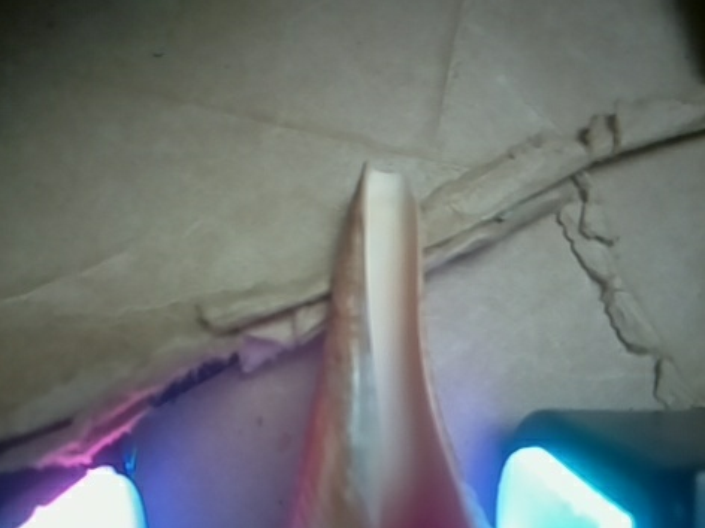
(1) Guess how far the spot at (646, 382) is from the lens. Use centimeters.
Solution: Around 7.2 centimeters.
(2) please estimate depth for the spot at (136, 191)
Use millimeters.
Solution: Estimated at 72 millimeters.
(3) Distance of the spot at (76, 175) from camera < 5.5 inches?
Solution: Yes.
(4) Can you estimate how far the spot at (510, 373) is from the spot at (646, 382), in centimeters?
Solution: That's roughly 2.0 centimeters.
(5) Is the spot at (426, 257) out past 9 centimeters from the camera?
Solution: No.
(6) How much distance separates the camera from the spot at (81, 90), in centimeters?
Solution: It's roughly 7.1 centimeters from the lens.
